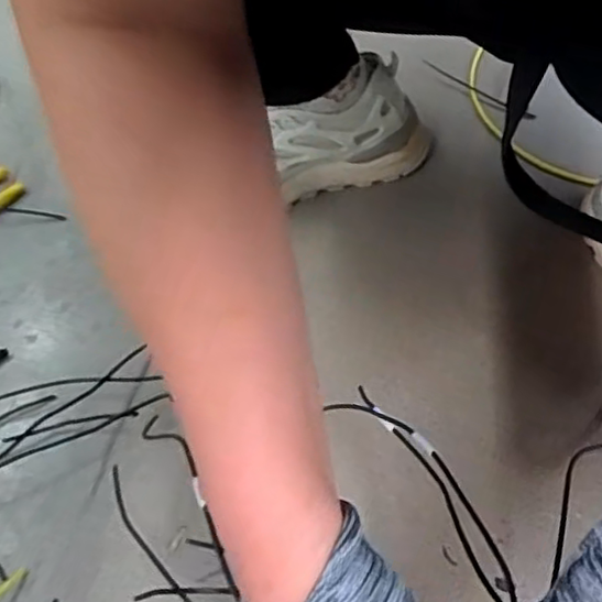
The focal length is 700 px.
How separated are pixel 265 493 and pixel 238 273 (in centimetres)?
8.2

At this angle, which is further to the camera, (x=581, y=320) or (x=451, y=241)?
(x=451, y=241)

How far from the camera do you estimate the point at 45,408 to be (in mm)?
569

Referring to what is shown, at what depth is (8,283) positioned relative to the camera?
65.3 centimetres

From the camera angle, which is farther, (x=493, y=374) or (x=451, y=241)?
(x=451, y=241)

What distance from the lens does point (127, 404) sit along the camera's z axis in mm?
573

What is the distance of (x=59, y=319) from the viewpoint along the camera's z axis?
0.625m

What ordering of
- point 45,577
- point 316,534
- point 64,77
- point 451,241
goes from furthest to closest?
point 451,241, point 45,577, point 64,77, point 316,534

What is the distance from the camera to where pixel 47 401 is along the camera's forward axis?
22.60 inches

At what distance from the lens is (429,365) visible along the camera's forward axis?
1.754 ft

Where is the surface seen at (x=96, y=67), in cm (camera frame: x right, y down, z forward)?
(-7.1, -8.5, 27.3)

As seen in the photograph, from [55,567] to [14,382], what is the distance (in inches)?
6.05

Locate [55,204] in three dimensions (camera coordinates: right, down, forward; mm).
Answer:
(-217, -89, 699)

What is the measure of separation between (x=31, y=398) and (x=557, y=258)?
0.429m

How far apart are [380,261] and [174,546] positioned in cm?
26.8

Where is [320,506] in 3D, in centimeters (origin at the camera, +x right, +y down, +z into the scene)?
(0.9, 7.5, 25.7)

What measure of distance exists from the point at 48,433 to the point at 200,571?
6.03 inches

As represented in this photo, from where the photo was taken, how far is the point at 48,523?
0.530 metres

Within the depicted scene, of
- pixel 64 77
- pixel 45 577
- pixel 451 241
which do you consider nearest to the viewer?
pixel 64 77

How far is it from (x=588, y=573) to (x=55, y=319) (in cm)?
49.0

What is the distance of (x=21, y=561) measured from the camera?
51.8cm

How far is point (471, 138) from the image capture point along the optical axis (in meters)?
0.653
